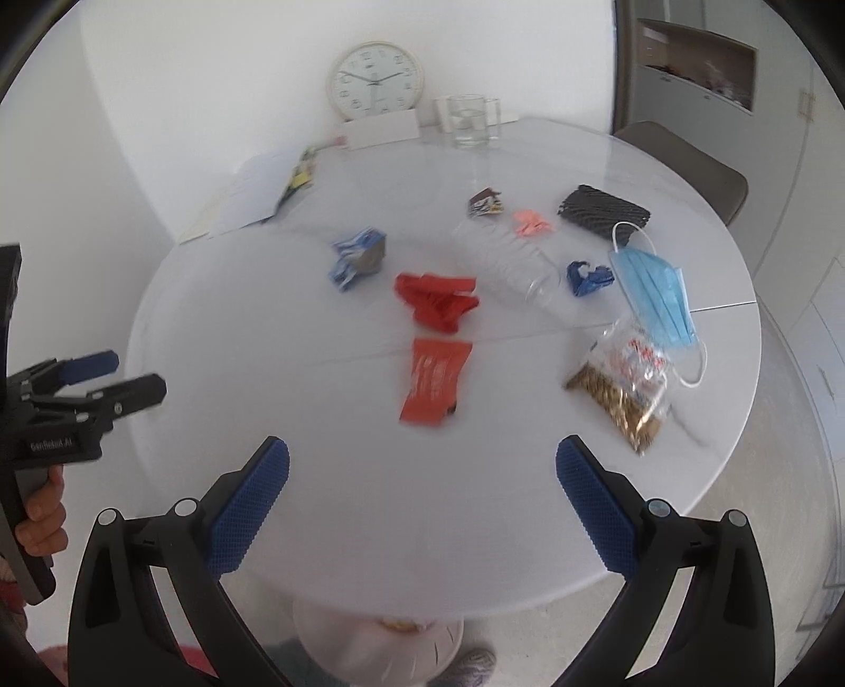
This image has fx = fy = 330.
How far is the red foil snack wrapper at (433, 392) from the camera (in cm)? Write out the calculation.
True span: about 7.6 cm
Opposite edges: (428, 425), (443, 341)
Span in the image = sqrt((443 - 428)^2 + (425 - 341)^2) = 85 px
Distance from the camera = focal length * true span / span in the image = 330 * 7.6 / 85 = 29.5 cm
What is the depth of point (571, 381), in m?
0.268
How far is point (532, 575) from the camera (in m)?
0.188
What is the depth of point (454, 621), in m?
0.177
